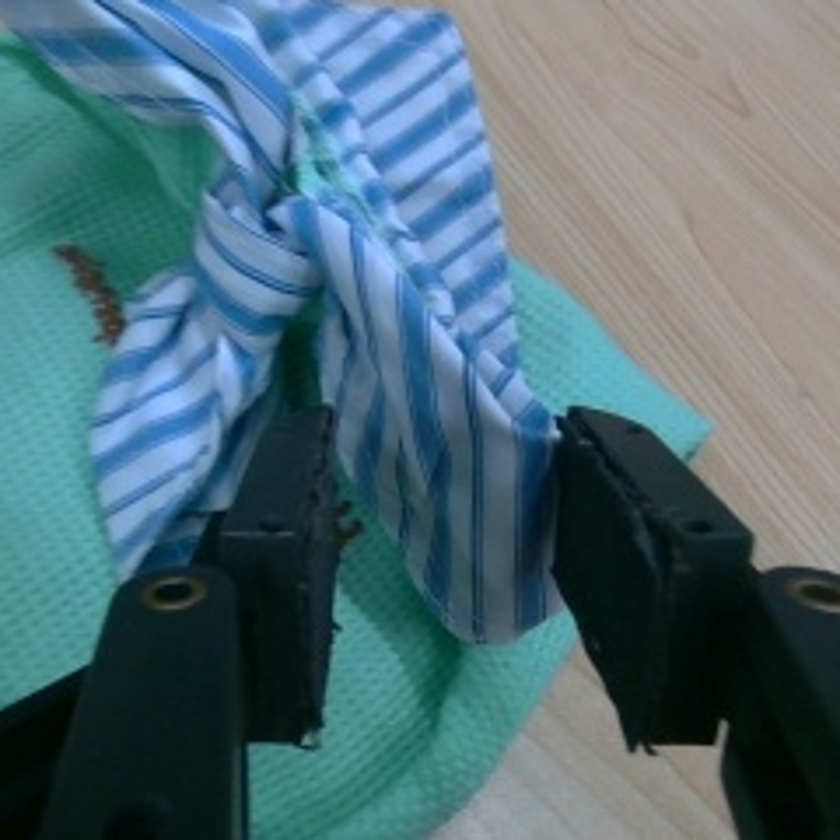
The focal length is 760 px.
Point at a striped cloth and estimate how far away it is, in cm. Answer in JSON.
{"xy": [351, 229], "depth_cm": 9.8}
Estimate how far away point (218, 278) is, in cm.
11.2
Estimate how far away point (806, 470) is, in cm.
18.2
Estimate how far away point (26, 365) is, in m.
0.15
